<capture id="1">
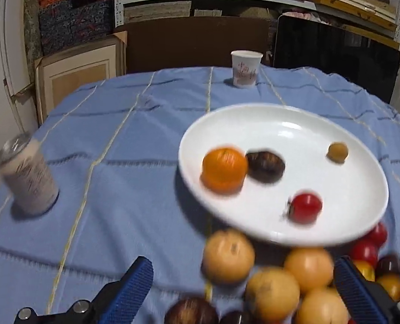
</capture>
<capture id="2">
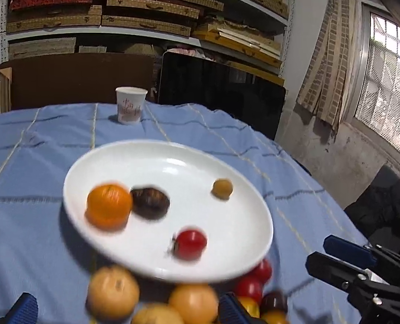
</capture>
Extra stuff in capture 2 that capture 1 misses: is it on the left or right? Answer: Right.
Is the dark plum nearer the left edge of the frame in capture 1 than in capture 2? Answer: No.
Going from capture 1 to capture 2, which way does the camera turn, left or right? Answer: Right.
